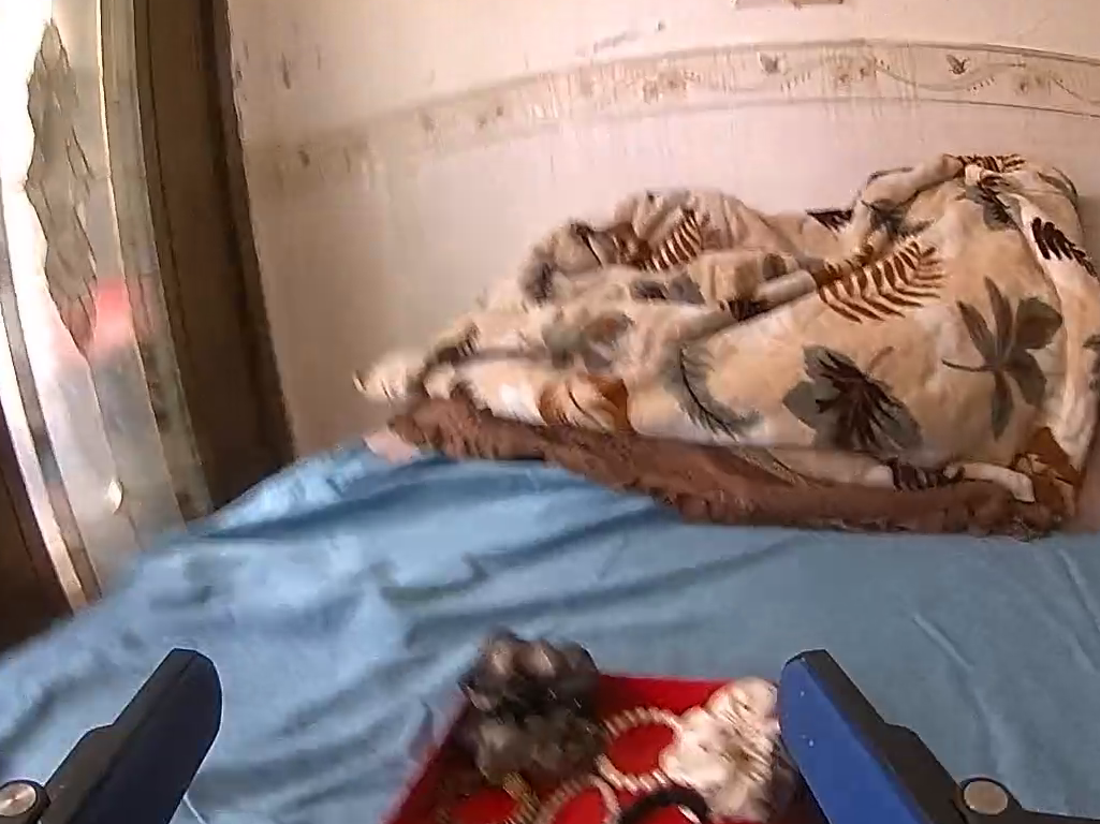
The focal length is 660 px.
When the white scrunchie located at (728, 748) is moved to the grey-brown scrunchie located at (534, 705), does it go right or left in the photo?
left
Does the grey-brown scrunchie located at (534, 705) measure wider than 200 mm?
no
